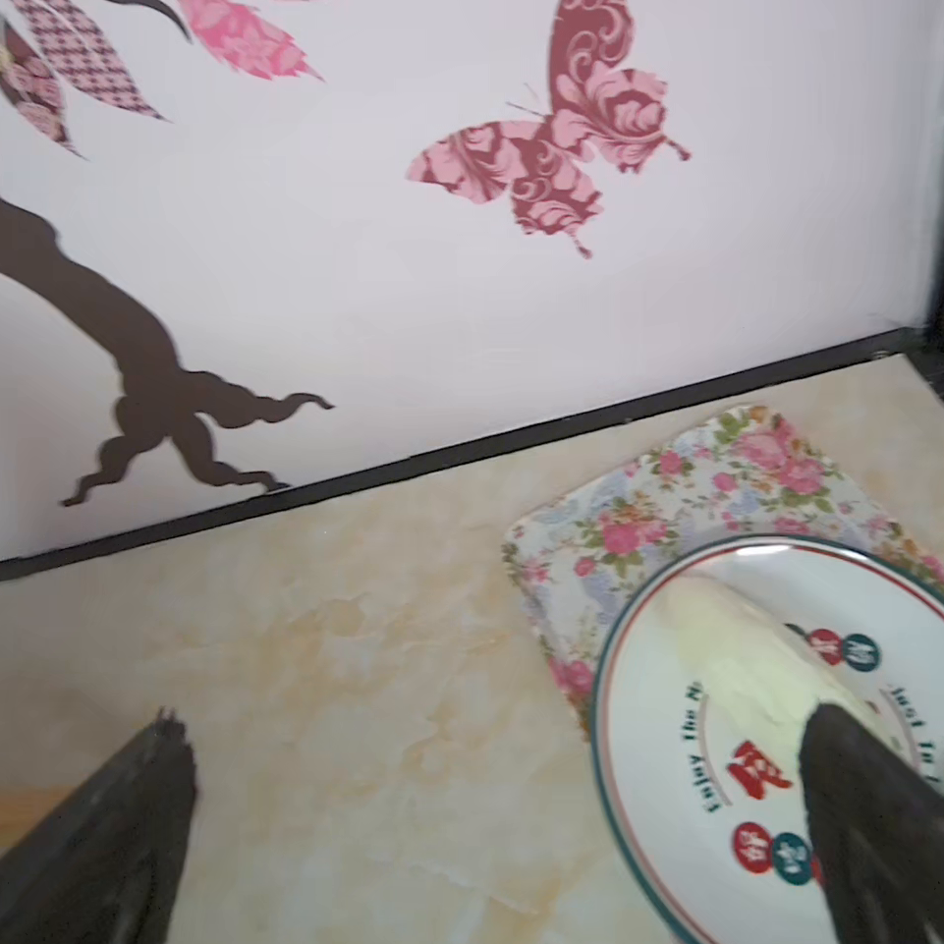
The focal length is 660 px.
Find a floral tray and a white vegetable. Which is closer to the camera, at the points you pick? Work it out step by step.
Floral tray: at (740, 474), depth ≈ 45.2 cm
White vegetable: at (766, 679), depth ≈ 31.0 cm
Depths: 31.0 < 45.2
Closer to the camera: white vegetable
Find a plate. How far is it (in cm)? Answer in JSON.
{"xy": [707, 818], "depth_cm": 31.6}
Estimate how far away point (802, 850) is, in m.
0.30
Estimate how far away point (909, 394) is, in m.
0.47
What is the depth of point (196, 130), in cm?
40.8
